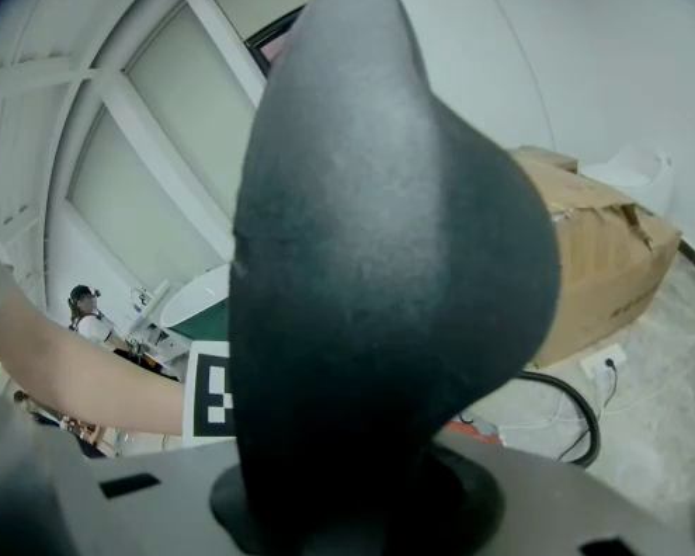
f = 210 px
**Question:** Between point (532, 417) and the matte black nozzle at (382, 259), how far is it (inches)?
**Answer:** about 37 inches

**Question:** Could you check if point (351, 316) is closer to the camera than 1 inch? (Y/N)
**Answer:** N

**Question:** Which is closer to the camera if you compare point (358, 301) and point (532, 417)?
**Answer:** point (358, 301)

